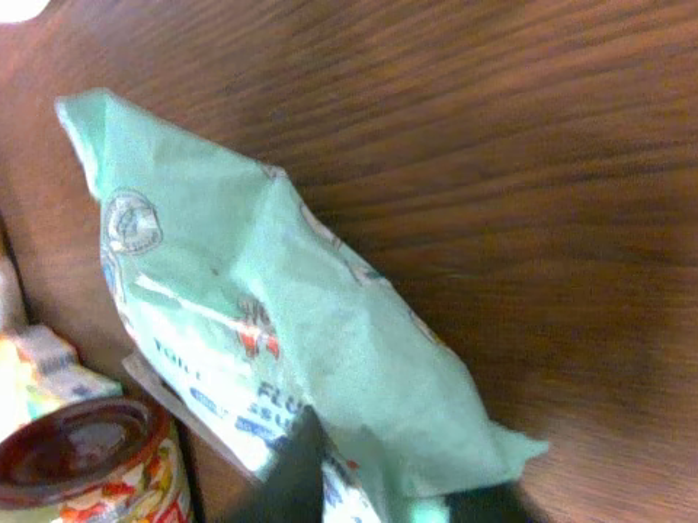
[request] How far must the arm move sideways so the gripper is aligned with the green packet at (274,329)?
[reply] Left: 2.0 cm.
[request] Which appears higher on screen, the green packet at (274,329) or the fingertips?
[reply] The green packet at (274,329).
